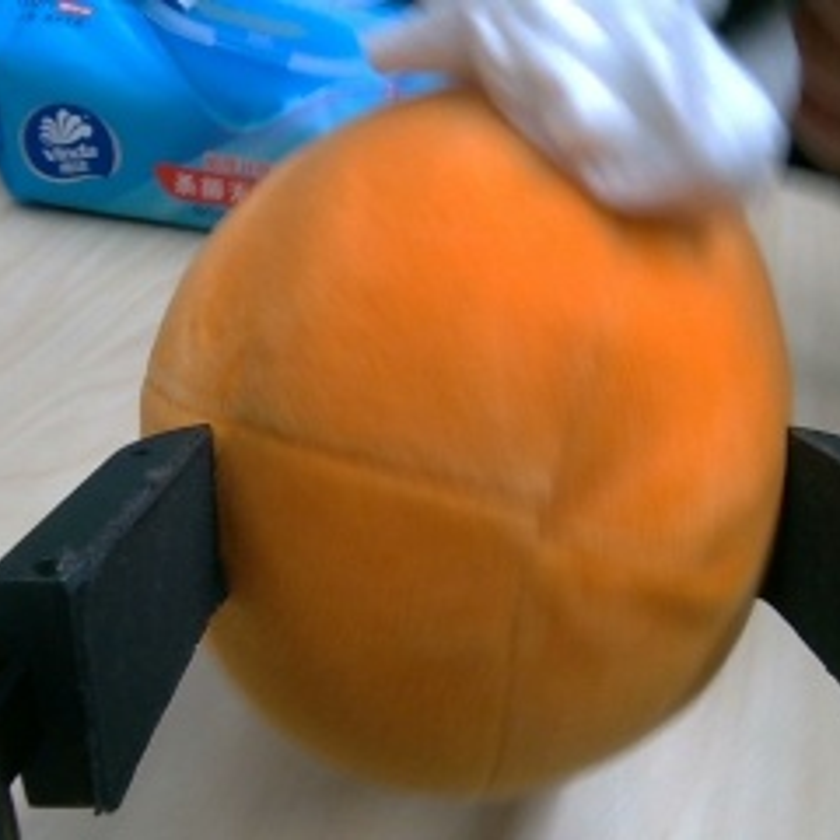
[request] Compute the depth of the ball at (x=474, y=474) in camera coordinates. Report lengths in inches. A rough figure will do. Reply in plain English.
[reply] Seen from the camera, the ball at (x=474, y=474) lies at a depth of 3 inches.
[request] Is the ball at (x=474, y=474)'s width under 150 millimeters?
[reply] yes
